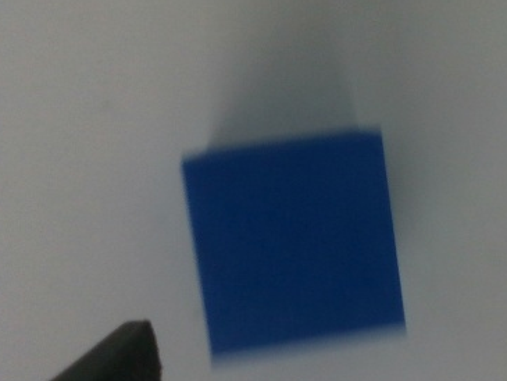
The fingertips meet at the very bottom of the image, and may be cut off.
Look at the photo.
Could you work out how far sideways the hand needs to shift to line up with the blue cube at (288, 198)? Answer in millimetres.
About 16 millimetres to the left, I think.
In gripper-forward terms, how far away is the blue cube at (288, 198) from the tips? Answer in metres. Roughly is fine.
Around 0.05 metres to go.
